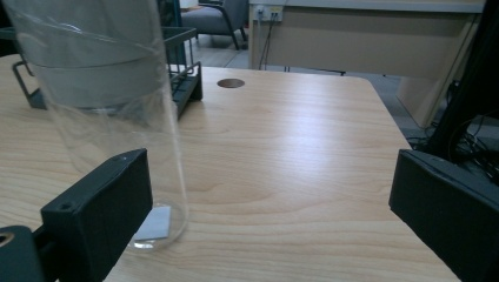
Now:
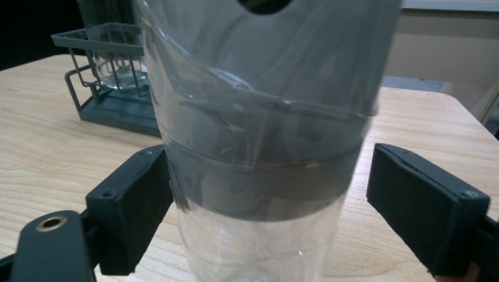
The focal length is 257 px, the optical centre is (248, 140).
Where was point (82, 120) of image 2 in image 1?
[32, 107]
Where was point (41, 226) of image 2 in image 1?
on the gripper
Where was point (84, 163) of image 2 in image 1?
[29, 140]
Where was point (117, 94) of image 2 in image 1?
hidden
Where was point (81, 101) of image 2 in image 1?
[33, 93]
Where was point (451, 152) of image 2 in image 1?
[347, 120]
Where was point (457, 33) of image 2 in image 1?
[404, 31]
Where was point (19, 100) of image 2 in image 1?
out of view
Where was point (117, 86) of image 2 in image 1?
hidden
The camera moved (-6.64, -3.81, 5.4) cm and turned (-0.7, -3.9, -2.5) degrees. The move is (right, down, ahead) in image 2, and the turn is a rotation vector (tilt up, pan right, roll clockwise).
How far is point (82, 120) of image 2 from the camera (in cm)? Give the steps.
Match in image 1: (32, 107)
Lens distortion: small
Corrected for the turn = (32, 107) rotated by (0.7, 3.9, 2.5) degrees = (62, 97)
Parallax in y = 97 − 120 = -23 px
Pixels from centre = 97 − 140 = -43 px
Depth = (focal length × move down − pixels from centre × move ahead) / parallax = (257 × (-3.81) − (-43) × 5.4) / (-23) = (-979.17 − (-232.2)) / (-23) = -746.97 / (-23) = 32.5 cm
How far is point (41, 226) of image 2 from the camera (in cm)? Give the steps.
Match in image 1: it moves with the camera, so can't triangulate
Depth ≈ 5.7 cm
